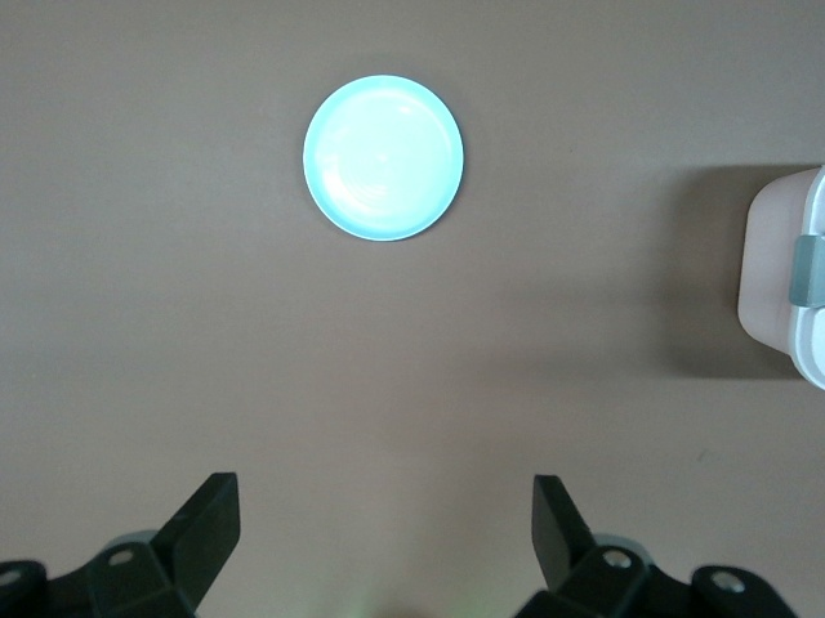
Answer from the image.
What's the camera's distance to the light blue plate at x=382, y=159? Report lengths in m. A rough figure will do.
0.59 m.
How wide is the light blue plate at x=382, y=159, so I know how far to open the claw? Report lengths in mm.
187 mm.
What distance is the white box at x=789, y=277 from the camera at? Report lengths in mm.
485 mm.
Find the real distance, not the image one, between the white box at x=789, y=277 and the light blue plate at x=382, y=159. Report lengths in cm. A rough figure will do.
44 cm.
